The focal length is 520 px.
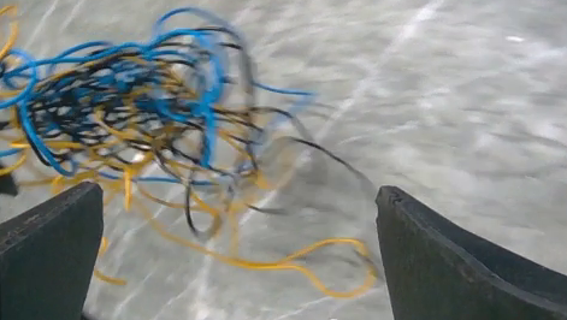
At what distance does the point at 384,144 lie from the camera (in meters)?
0.294

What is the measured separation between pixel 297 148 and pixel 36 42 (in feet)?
0.932

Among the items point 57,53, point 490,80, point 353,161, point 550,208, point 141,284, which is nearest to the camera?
point 550,208

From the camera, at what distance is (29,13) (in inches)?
18.30

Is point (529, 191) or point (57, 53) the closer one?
point (529, 191)

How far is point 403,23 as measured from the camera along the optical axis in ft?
0.992

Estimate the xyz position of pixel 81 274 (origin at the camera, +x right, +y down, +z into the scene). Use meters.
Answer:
(-0.051, 0.029, 0.131)

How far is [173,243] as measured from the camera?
0.344 m

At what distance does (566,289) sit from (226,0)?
325mm

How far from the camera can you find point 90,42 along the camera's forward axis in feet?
1.376

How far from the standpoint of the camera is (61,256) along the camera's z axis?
0.387ft

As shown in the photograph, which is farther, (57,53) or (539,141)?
(57,53)

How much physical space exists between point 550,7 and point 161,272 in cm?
27.6

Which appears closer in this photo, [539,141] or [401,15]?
[539,141]

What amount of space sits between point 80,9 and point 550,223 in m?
0.385

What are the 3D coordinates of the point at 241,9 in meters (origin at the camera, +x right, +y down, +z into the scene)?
(-0.030, -0.105, 0.356)

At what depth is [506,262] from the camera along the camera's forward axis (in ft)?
0.298

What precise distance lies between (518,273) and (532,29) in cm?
22.3

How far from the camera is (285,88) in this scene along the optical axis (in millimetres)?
329

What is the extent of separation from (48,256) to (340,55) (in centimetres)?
23.8

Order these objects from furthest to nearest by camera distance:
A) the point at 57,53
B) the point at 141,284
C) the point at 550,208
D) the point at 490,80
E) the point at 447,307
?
the point at 57,53
the point at 141,284
the point at 490,80
the point at 550,208
the point at 447,307

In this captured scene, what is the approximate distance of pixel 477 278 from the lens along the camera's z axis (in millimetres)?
84

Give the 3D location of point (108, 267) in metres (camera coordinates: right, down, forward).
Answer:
(-0.123, 0.075, 0.364)
